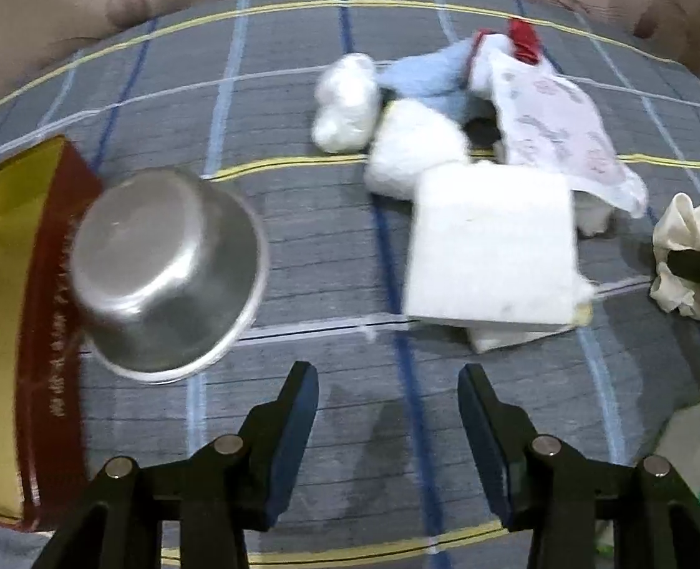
Of the printed plastic bag at [561, 130] and the blue cloth at [430, 77], the more remote from the camera is the blue cloth.
For the white towel at [412, 149] versus the steel bowl at [168, 274], the deeper object is the white towel.
In this image, the depth of the white foam block at [493, 243] is roughly 14.5 centimeters.
Pixel [79, 177] appears at a camera distance of 19.7 centimeters.
The nearer to the camera, of the white bag at [346, 102] and pixel [296, 73], is the white bag at [346, 102].
